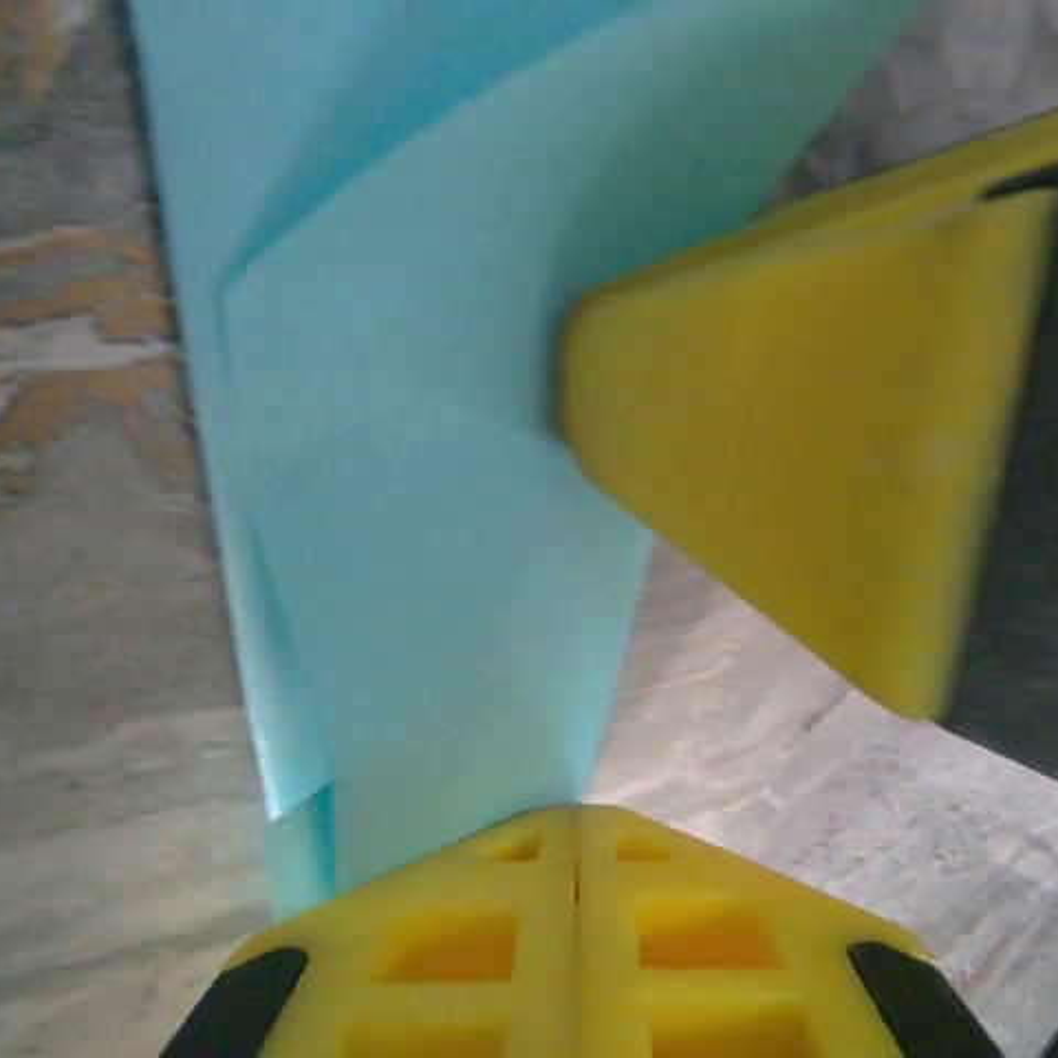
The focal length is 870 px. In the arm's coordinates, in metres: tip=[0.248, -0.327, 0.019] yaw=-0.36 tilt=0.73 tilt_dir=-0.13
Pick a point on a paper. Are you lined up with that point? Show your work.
Paper: at (382, 263)
Where the gripper would land, going straight down: (540, 833)
Gap right in the image: about -0.017 m
Gap up in the image: about 0.061 m
Image right, in the arm's axes = (cos(yaw), sin(yaw)) = (cos(-0.36), sin(-0.36)) = (0.936, -0.352)
Image up, in the arm's axes = (-sin(yaw), cos(yaw)) = (0.352, 0.936)
Move = gap right * image right + gap up * image up = -0.017 * (0.936, -0.352) + 0.061 * (0.352, 0.936) = (0.006, 0.063) m
Goal = tip + move = (0.248, -0.327) + (0.006, 0.063) = (0.254, -0.264) m
Length of the move = sqrt(0.006^2 + 0.063^2) = 0.063 m
Lined up (within 0.02 m)? 0.063 >= 0.02, so no
